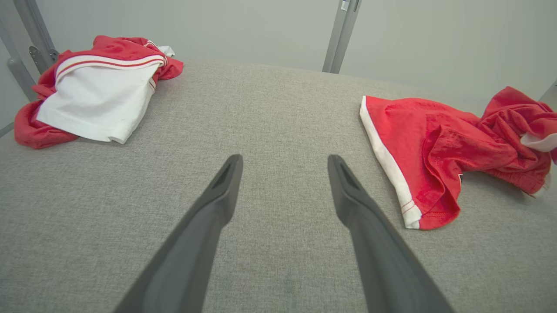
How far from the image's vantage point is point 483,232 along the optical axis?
20.6 cm

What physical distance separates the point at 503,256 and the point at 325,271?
18.4 cm

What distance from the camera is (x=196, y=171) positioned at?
21.2 centimetres

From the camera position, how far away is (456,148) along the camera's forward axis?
236 millimetres

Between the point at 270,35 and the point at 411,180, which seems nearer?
the point at 411,180

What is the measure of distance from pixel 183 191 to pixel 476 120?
38.0cm

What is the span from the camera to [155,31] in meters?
0.699

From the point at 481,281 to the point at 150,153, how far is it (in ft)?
1.108

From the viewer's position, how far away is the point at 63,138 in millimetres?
215

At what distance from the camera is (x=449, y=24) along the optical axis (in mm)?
708

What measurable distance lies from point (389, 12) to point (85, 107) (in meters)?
0.845

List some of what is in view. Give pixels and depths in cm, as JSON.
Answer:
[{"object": "red-and-white shirt", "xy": [96, 86], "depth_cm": 23.4}, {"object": "crumpled red garment", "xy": [439, 148], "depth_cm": 23.5}, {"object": "grey cushion", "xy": [270, 109], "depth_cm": 30.5}]

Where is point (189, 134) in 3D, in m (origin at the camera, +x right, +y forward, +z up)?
(-0.103, 0.247, 0.017)

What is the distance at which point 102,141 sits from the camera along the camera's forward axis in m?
0.225

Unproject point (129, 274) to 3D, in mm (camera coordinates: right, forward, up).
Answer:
(-108, 149, -91)

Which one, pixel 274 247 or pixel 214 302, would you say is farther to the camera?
pixel 274 247

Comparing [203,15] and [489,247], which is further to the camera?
[203,15]

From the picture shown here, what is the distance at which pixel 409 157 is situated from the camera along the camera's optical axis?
229 mm
